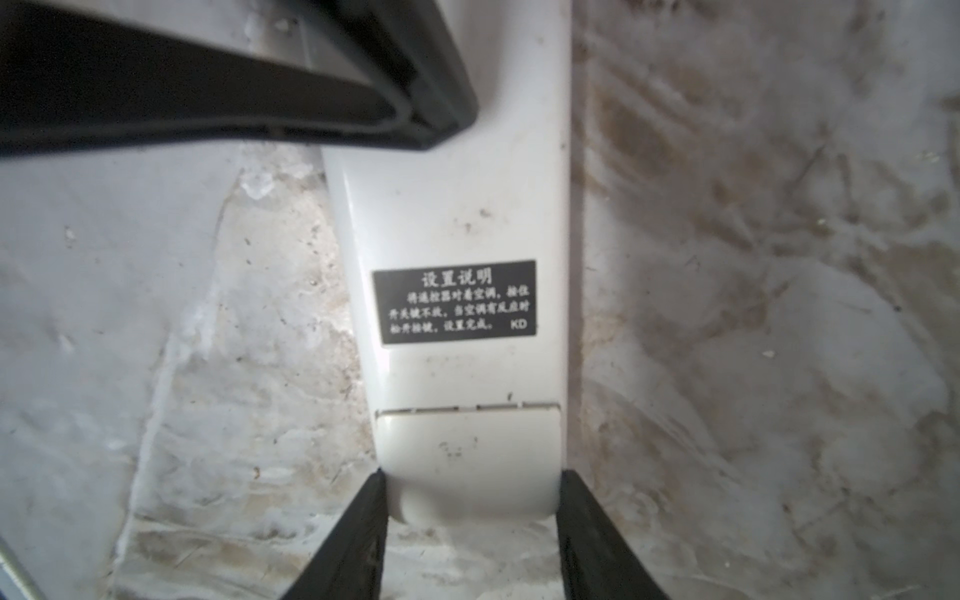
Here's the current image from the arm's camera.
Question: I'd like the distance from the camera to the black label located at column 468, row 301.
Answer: 7.6 cm

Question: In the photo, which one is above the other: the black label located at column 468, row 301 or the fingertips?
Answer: the black label located at column 468, row 301

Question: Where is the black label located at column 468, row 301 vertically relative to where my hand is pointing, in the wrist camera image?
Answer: 5.2 cm up

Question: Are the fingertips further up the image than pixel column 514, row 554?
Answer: yes

